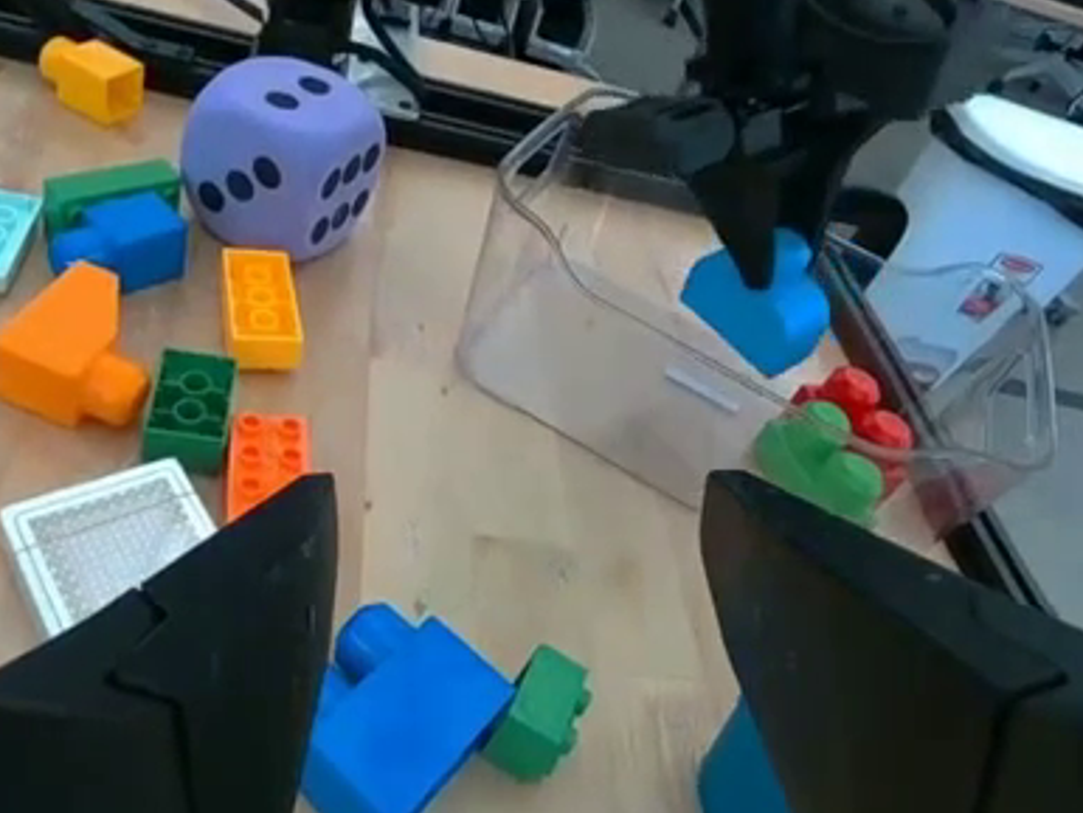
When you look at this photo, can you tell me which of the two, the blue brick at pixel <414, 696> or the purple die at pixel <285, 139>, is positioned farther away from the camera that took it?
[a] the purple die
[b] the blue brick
a
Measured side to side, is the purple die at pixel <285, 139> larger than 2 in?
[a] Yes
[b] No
a
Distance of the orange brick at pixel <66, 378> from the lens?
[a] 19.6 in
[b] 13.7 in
b
